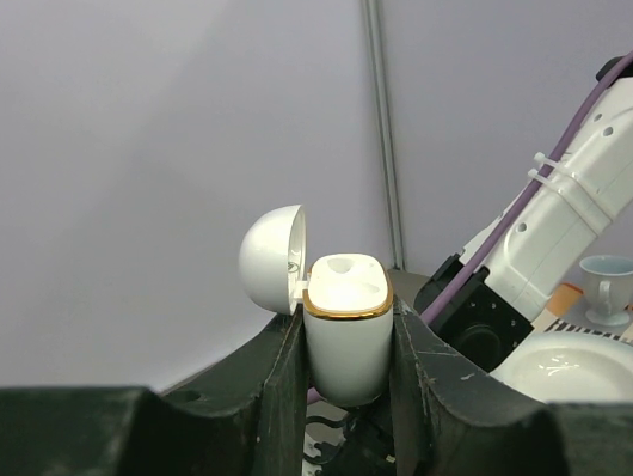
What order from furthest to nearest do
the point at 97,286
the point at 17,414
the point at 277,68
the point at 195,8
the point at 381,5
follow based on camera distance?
1. the point at 381,5
2. the point at 277,68
3. the point at 195,8
4. the point at 97,286
5. the point at 17,414

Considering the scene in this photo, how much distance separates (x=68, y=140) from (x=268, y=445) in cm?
70.9

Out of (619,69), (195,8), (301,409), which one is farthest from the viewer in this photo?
(195,8)

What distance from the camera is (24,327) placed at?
0.660m

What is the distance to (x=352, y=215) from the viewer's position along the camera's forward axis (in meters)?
1.061

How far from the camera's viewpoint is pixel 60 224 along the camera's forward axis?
675mm

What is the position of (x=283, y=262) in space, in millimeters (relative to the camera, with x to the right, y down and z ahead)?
(-7, 6, 108)

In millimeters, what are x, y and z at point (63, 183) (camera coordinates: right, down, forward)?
(-352, -75, 672)

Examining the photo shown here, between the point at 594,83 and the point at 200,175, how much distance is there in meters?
0.668

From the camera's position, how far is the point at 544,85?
0.791m

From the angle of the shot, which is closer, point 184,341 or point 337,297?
point 337,297

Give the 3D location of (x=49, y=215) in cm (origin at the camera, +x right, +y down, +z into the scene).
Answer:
(-36.8, -3.0, 66.5)

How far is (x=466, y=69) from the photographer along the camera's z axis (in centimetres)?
89.5

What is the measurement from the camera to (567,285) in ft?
2.702

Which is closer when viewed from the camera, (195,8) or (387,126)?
(195,8)

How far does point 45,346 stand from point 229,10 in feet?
1.981

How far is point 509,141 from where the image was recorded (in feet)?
2.838

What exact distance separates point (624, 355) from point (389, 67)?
73.7 centimetres

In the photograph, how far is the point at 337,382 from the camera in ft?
0.364

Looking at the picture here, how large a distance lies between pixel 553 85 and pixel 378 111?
15.49 inches

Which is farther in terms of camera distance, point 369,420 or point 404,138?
point 404,138

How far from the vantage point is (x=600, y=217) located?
311 millimetres

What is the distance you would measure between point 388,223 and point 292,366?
106.6 centimetres
